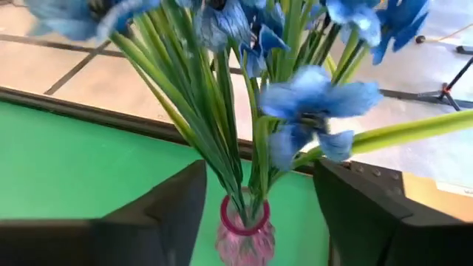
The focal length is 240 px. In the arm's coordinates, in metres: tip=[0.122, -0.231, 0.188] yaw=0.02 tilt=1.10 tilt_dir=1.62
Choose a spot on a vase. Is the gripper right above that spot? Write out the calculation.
Vase: at (245, 243)
Where the gripper would land: (256, 231)
Gap right in the image ≈ -0.008 m
Gap up in the image ≈ 0.008 m, ignoring height (the point only appears below the landing spot because of the viewpoint)
Image right, in the arm's axes = (cos(yaw), sin(yaw)) = (cos(0.02), sin(0.02)) = (1.000, 0.020)
Image up, in the arm's axes = (-sin(yaw), cos(yaw)) = (-0.020, 1.000)
Move = gap right * image right + gap up * image up = -0.008 * (1.000, 0.020) + 0.008 * (-0.020, 1.000) = (-0.008, 0.008) m
New position = tip + move = (0.122, -0.231) + (-0.008, 0.008) = (0.114, -0.223) m
Distance to move = sqrt((-0.008)^2 + 0.008^2) = 0.011 m
Lined up (within 0.02 m)? 0.011 < 0.02, so yes
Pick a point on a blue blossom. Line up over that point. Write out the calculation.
Blue blossom: at (304, 100)
Where the gripper would land: (256, 231)
Gap right in the image ≈ 0.016 m
Gap up in the image ≈ 0.008 m
Image right, in the arm's axes = (cos(yaw), sin(yaw)) = (cos(0.02), sin(0.02)) = (1.000, 0.020)
Image up, in the arm's axes = (-sin(yaw), cos(yaw)) = (-0.020, 1.000)
Move = gap right * image right + gap up * image up = 0.016 * (1.000, 0.020) + 0.008 * (-0.020, 1.000) = (0.016, 0.008) m
New position = tip + move = (0.122, -0.231) + (0.016, 0.008) = (0.138, -0.223) m
Distance to move = sqrt(0.016^2 + 0.008^2) = 0.018 m
Lined up before moving (within 0.02 m)? 0.018 < 0.02, so yes
